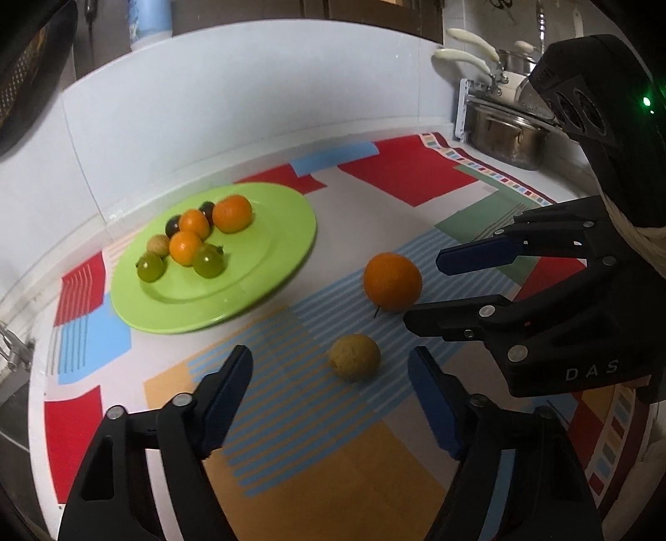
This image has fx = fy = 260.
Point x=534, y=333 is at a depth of 2.7 inches.
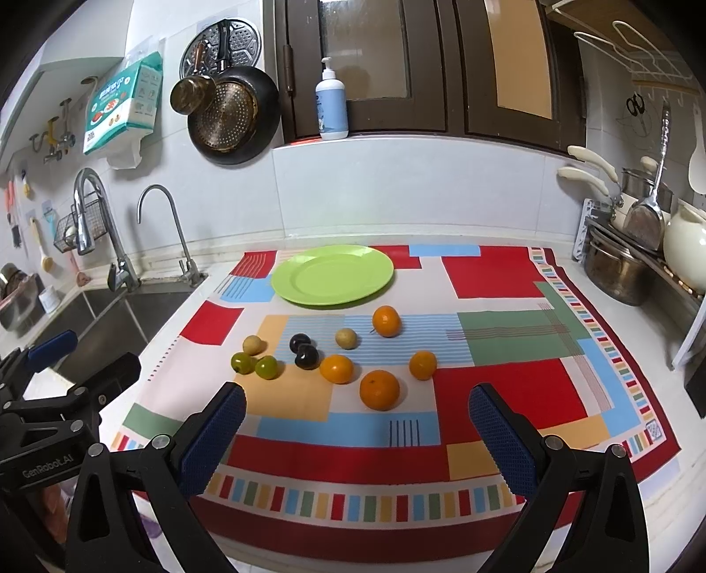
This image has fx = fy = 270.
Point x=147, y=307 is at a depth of 20.1 inches.
